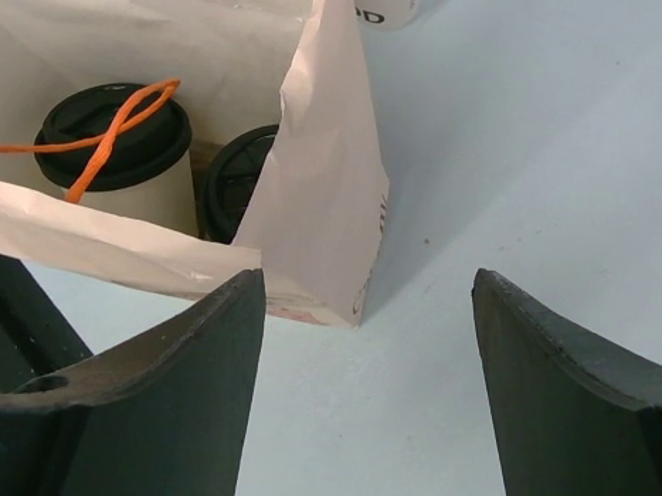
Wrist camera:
Roughly how far is the paper bag at pixel <325, 158> from the lidded cup at pixel <146, 186> in the actual scene? Answer: The distance from the paper bag at pixel <325, 158> to the lidded cup at pixel <146, 186> is 16.1 cm.
Please compare pixel <260, 295> and the lidded cup at pixel <146, 186> and say which is nearer to the camera. Answer: Looking at pixel <260, 295> and the lidded cup at pixel <146, 186>, the camera sits closer to pixel <260, 295>.
Which one is less deep in the scene, the paper bag at pixel <325, 158> or pixel <277, 175>? Answer: When the paper bag at pixel <325, 158> and pixel <277, 175> are compared by distance to the camera, the closer is pixel <277, 175>.
What's the distance to pixel <559, 424> from the camera position? Answer: The image puts pixel <559, 424> at a depth of 8.1 cm.
